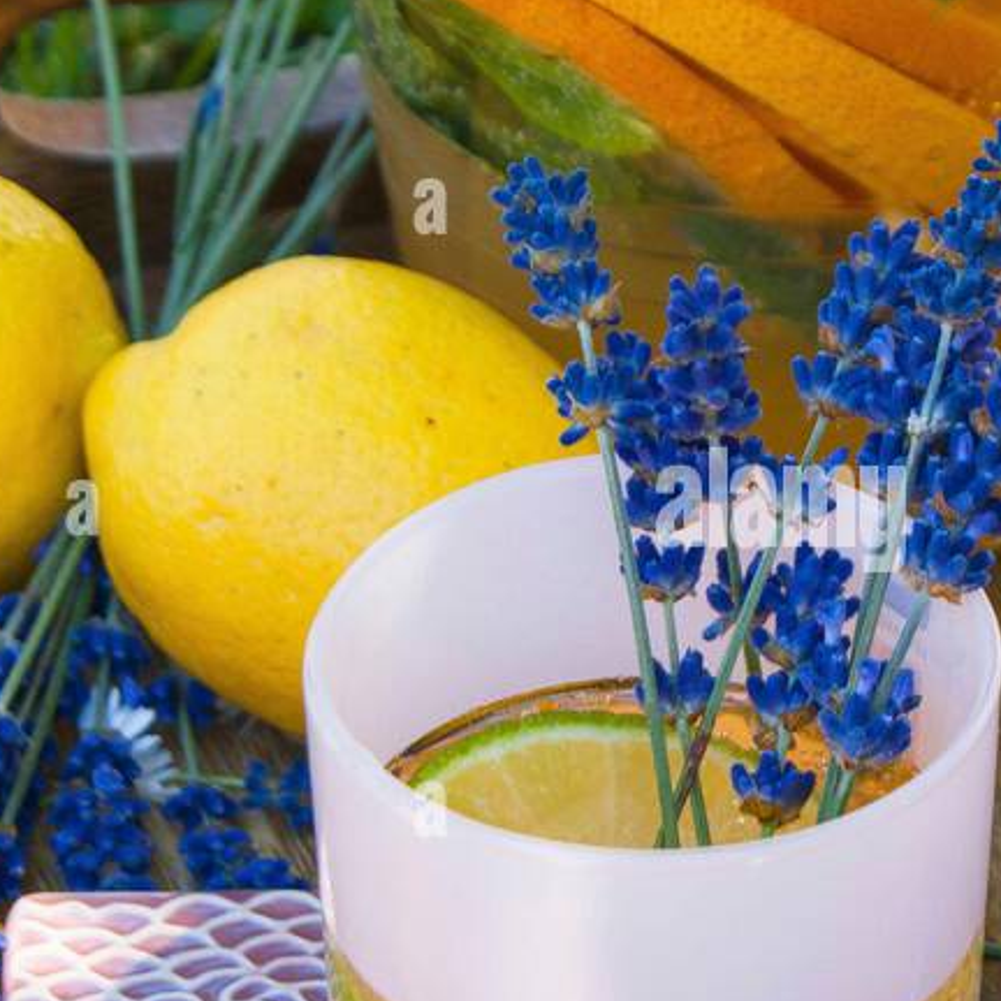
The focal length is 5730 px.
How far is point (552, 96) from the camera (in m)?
0.803
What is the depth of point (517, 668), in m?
0.720
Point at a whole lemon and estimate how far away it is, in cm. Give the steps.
Location: (293, 452)
Edge pixels: (126, 596), (473, 297)
Apparent span = sqrt((473 - 126)**2 + (596 - 297)**2) = 458 px
Physical span ~ 6.4 cm
Depth = focal length * physical span / apparent span = 5730 * 6.4 / 458 = 80.1 cm
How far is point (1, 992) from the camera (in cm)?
77.3
